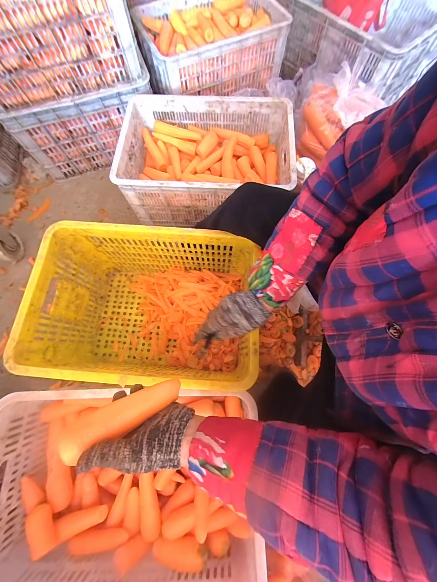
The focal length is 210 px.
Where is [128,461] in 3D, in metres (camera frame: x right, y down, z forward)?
(-0.094, 0.179, 0.224)

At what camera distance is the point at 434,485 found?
160 millimetres

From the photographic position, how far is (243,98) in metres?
0.69

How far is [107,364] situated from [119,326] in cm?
14.8

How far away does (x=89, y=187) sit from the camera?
91.9 centimetres

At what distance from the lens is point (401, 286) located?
0.624ft

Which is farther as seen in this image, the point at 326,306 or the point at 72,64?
the point at 72,64

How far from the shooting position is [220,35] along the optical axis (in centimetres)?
84.2

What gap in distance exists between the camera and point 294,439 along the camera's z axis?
0.23 meters

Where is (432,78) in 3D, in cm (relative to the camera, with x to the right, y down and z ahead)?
(16.4, -16.3, 16.4)

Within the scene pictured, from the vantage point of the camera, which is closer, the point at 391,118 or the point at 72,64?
the point at 391,118

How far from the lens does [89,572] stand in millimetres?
428

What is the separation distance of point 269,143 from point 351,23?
0.50 meters

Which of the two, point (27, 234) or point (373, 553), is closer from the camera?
point (373, 553)

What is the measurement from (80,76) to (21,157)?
0.56m

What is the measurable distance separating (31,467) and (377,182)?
83.0 cm

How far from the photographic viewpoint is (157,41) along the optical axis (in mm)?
867

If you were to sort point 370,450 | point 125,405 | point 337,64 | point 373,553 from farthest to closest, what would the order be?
point 337,64, point 125,405, point 370,450, point 373,553

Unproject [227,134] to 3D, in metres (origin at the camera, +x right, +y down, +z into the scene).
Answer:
(0.034, -0.562, 0.766)

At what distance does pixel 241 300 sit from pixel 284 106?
28.42 inches

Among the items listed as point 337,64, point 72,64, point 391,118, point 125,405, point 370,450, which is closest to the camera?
point 391,118

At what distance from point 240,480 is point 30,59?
1.06m

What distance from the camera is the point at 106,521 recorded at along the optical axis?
19.01 inches
